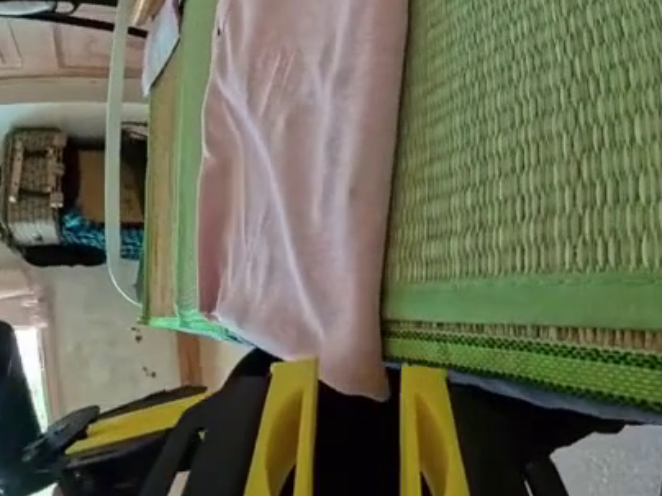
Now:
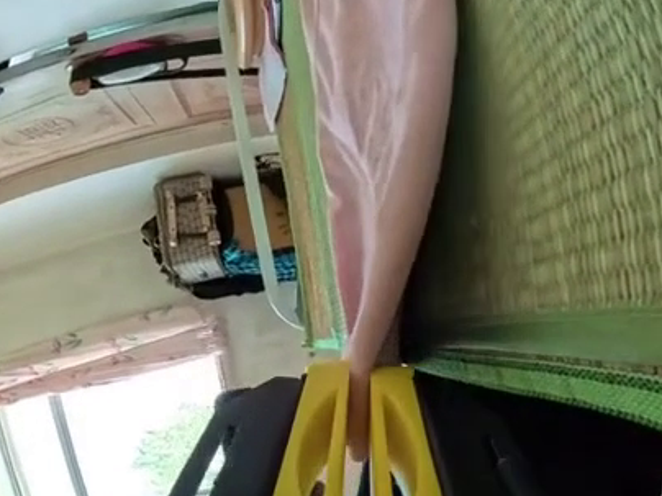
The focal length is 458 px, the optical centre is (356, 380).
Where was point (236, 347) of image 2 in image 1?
[60, 322]
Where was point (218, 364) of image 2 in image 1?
[40, 337]
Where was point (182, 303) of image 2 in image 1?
[10, 266]
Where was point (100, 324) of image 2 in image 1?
out of view
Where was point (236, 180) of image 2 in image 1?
[94, 142]
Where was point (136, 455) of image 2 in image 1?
out of view
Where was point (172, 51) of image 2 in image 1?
out of view
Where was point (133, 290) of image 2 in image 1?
out of view
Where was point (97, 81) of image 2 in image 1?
out of view
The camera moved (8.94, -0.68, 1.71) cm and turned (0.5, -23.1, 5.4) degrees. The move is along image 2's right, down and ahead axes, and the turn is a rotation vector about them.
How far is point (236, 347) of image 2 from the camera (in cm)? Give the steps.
In image 1: (60, 322)
Lens distortion: too large to triangulate
Depth ≈ 358.5 cm
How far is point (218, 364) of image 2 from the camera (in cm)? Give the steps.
In image 1: (40, 337)
Lens distortion: too large to triangulate
Depth ≈ 359.2 cm
